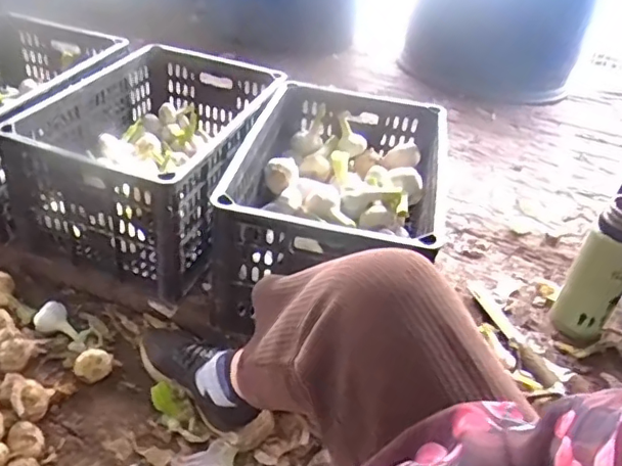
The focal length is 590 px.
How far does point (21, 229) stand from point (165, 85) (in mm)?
374

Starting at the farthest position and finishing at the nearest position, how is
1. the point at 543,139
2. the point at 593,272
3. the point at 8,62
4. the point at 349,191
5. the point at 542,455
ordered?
the point at 543,139 → the point at 8,62 → the point at 349,191 → the point at 593,272 → the point at 542,455

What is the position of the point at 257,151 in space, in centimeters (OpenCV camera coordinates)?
(-8.2, -12.5, 90.3)

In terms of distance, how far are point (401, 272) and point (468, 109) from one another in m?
1.034

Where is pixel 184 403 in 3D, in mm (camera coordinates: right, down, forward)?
(-178, 239, 827)

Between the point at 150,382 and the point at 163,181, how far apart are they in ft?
1.005

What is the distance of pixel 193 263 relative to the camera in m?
0.939

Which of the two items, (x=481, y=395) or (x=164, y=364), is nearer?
(x=481, y=395)

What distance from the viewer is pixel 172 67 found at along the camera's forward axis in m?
1.100

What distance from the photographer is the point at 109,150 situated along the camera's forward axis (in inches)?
39.56

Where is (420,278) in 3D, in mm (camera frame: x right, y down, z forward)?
(92, 38, 498)

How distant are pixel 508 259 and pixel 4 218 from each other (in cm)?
84.2

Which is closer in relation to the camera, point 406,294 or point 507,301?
point 406,294

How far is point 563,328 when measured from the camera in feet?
2.963

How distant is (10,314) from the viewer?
897 millimetres

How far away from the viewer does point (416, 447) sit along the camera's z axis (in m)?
0.434

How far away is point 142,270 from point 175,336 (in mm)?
112

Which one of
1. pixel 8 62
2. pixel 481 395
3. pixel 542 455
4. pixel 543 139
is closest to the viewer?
pixel 542 455

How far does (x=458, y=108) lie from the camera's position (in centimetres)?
143.4

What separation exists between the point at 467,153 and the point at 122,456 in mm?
920

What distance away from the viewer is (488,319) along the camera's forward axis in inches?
35.63

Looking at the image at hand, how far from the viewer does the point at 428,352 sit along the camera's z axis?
46.6 centimetres

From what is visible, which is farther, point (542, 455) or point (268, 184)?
point (268, 184)
